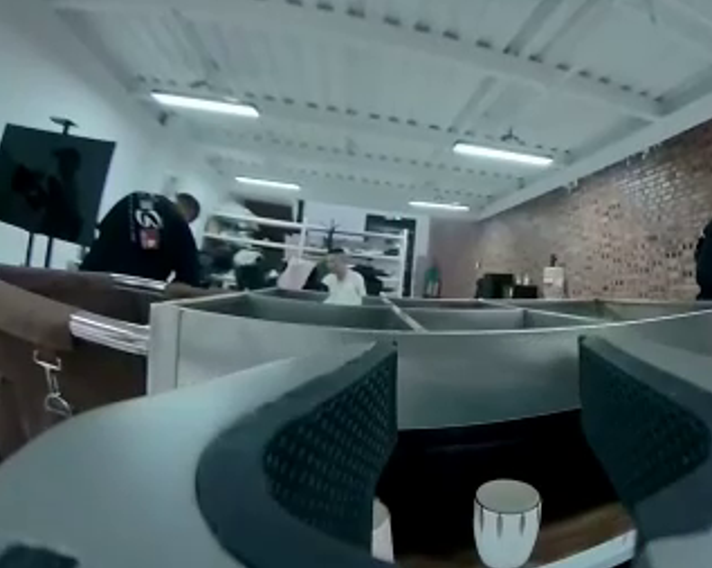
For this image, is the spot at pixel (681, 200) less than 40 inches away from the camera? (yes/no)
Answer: No
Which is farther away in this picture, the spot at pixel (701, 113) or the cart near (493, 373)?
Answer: The spot at pixel (701, 113)
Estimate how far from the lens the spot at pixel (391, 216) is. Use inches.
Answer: Approximately 191.1 inches
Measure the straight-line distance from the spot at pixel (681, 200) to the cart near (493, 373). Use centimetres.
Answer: Approximately 341.5 centimetres
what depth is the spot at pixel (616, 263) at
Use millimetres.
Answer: Approximately 3079 millimetres
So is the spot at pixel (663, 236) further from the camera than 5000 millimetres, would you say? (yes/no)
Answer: No
